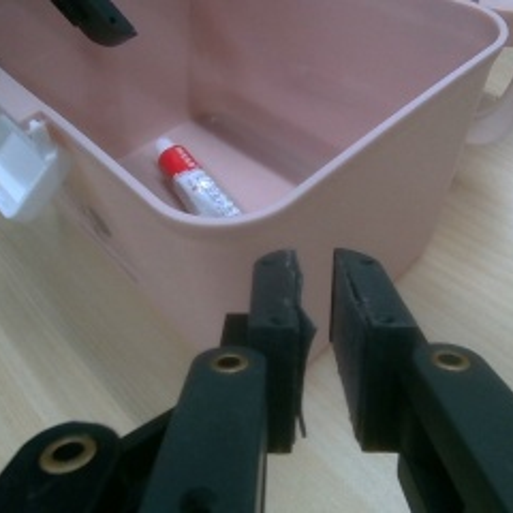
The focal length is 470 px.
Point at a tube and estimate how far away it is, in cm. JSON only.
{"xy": [199, 184], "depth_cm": 28.8}
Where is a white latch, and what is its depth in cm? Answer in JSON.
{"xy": [16, 165], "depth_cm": 17.0}
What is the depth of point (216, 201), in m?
0.281
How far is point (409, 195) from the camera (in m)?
0.187
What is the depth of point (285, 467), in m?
0.203
